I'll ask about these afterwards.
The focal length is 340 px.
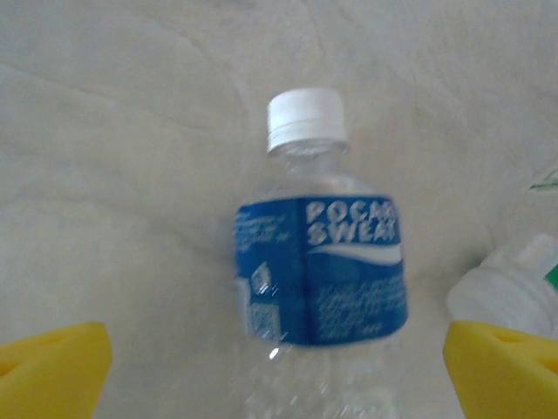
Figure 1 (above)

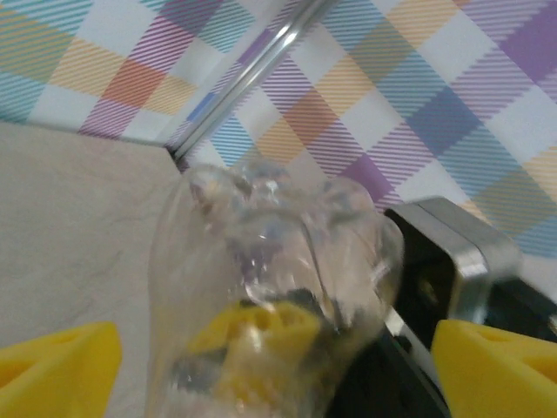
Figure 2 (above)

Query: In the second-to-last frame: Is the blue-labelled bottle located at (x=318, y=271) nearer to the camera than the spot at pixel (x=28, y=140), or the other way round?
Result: the blue-labelled bottle located at (x=318, y=271)
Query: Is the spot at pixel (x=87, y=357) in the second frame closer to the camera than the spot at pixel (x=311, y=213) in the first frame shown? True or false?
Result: true
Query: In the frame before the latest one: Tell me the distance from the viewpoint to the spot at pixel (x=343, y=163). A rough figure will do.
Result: 18 cm
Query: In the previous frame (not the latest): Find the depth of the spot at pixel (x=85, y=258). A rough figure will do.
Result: 14 cm
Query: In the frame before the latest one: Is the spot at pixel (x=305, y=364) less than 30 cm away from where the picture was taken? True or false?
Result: true
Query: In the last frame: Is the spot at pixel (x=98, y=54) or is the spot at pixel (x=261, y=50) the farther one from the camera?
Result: the spot at pixel (x=261, y=50)
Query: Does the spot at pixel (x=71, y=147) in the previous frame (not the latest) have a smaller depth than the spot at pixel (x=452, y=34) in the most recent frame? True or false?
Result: true
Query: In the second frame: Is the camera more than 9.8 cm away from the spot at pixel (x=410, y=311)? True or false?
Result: true
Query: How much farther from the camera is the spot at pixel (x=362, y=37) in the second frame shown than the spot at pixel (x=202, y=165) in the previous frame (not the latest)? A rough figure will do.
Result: 49 cm
